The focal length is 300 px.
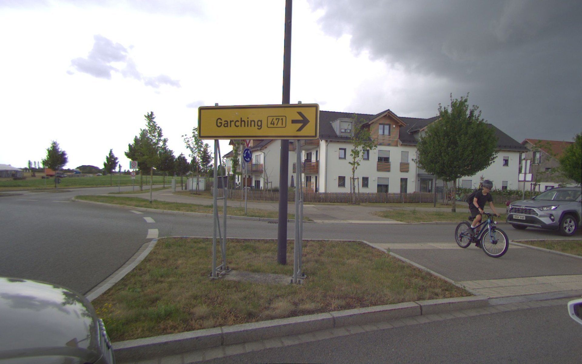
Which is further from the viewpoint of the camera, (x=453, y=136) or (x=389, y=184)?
(x=389, y=184)

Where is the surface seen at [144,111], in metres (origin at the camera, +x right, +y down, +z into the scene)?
(-8.98, -4.19, 18.00)

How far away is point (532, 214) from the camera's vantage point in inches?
408

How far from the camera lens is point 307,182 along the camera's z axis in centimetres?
3804

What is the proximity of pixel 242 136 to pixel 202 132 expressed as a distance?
0.61m

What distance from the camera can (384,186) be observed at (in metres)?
33.6

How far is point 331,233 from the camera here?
8.66 metres

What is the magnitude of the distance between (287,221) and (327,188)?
21.0 m

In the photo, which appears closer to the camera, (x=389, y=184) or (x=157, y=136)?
(x=157, y=136)

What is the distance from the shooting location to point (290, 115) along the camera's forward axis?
401 cm

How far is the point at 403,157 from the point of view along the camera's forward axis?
33.6 m

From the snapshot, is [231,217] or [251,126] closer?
[251,126]

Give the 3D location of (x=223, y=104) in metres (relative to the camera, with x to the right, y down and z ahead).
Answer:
(-0.98, -1.08, 4.21)

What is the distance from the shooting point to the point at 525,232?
32.6ft

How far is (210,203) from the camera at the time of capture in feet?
58.7

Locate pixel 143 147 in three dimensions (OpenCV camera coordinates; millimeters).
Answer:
(-9126, -2167, 18161)

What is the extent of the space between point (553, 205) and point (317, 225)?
7.99 m

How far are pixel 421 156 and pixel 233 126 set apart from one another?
16.9 meters

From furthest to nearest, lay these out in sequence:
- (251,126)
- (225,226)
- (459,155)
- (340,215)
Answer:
(459,155)
(340,215)
(225,226)
(251,126)

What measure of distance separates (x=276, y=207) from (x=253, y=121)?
13.3 metres

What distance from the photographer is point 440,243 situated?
24.6ft

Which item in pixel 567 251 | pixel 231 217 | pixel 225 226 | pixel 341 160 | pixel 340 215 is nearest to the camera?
pixel 567 251

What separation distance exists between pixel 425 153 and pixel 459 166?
7.61 feet
